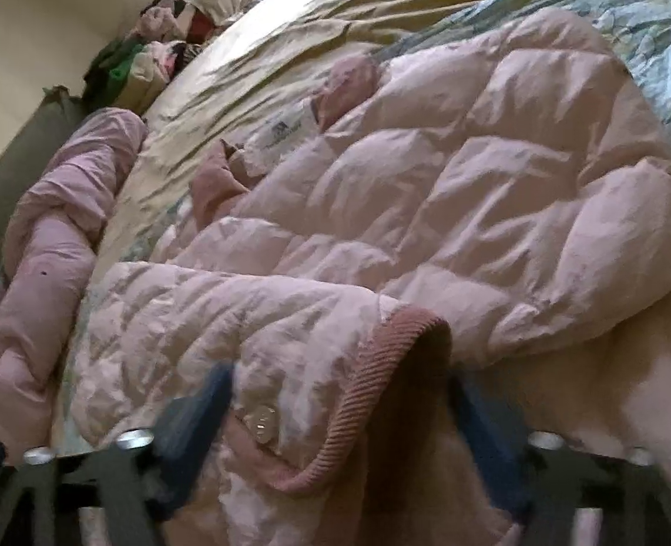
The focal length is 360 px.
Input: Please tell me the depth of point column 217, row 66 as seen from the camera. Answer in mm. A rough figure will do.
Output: 924mm.
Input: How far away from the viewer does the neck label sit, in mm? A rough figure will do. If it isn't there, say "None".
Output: 346mm.
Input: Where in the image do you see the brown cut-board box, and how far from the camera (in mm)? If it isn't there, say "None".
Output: None
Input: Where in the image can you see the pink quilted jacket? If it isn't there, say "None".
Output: column 460, row 195
